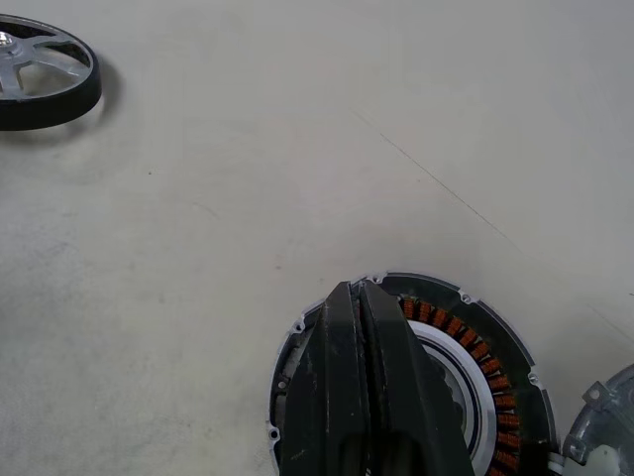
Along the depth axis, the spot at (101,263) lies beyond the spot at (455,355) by 3 cm.
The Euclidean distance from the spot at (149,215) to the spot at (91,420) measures 8 cm.
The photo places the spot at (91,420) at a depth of 13 cm.
